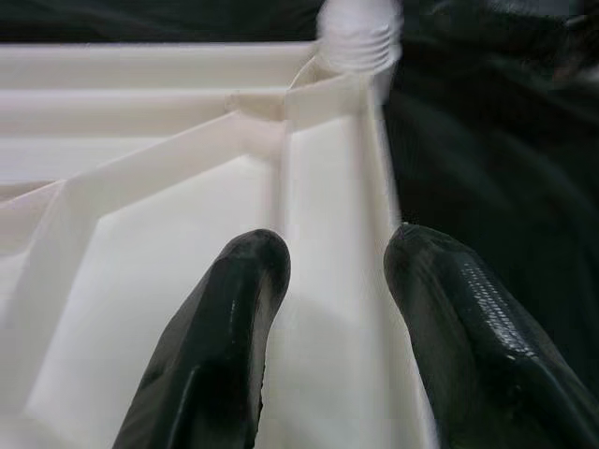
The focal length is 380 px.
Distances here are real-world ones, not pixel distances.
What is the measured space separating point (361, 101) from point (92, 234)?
157mm

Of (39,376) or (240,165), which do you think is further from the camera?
(240,165)

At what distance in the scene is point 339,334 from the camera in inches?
5.11

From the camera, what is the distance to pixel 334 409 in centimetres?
11.9

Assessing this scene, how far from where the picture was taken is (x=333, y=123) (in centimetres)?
21.0

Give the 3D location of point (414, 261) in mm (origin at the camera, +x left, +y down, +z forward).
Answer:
(-23, 8, 80)

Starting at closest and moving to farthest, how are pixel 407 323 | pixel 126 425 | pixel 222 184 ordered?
pixel 126 425, pixel 407 323, pixel 222 184

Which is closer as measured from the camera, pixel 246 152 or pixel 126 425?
pixel 126 425

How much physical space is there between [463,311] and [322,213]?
0.114 m

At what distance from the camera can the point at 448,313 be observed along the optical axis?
2.56 inches

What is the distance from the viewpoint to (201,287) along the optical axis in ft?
0.228

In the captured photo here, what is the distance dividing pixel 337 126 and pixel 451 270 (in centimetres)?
15.4

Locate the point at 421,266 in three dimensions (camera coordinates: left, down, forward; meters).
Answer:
(-0.024, 0.009, 0.077)

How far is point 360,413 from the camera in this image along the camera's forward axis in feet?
0.390

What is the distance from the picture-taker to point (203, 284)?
70 mm

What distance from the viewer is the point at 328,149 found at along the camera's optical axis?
0.653 ft

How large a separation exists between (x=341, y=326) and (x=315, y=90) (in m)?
0.129

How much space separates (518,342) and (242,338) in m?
0.043

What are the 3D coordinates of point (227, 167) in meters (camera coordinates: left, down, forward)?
(0.039, -0.029, 0.192)

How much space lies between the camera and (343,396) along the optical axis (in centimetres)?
12.2

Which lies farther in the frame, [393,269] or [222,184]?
[222,184]

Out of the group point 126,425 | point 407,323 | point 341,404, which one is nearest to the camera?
point 126,425
